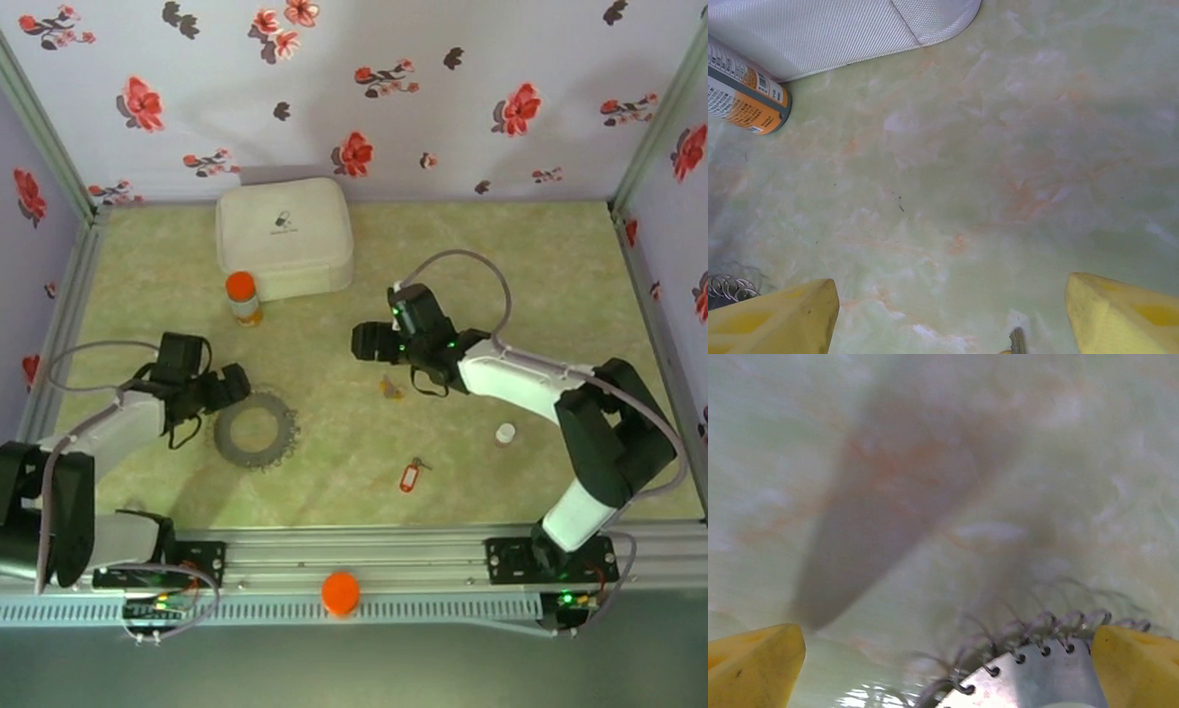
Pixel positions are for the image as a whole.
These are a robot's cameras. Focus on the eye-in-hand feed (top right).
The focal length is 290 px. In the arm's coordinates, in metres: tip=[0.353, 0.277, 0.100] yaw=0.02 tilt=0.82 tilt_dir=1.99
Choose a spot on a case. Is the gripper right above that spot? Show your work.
Case: pixel (841, 29)
Where the gripper would land: (1005, 279)
Error right in the image: about -0.099 m
Error up in the image: about 0.178 m
Image right, in the arm's axes = (cos(yaw), sin(yaw)) = (cos(0.02), sin(0.02)) = (1.000, 0.020)
Image up, in the arm's axes = (-sin(yaw), cos(yaw)) = (-0.020, 1.000)
Move = error right * image right + error up * image up = -0.099 * (1.000, 0.020) + 0.178 * (-0.020, 1.000) = (-0.103, 0.176) m
New position = tip + move = (0.353, 0.277) + (-0.103, 0.176) = (0.250, 0.453) m
Length of the move = sqrt((-0.103)^2 + 0.176^2) = 0.204 m
Lined up (within 0.02 m)? 0.204 >= 0.02, so no
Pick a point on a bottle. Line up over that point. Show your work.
Bottle: pixel (744, 92)
Where the gripper would land: (1005, 279)
Error right in the image: about -0.194 m
Error up in the image: about 0.149 m
Image right, in the arm's axes = (cos(yaw), sin(yaw)) = (cos(0.02), sin(0.02)) = (1.000, 0.020)
Image up, in the arm's axes = (-sin(yaw), cos(yaw)) = (-0.020, 1.000)
Move = error right * image right + error up * image up = -0.194 * (1.000, 0.020) + 0.149 * (-0.020, 1.000) = (-0.197, 0.145) m
New position = tip + move = (0.353, 0.277) + (-0.197, 0.145) = (0.156, 0.422) m
Length of the move = sqrt((-0.197)^2 + 0.145^2) = 0.245 m
Lined up already (within 0.02 m)? 0.245 >= 0.02, so no
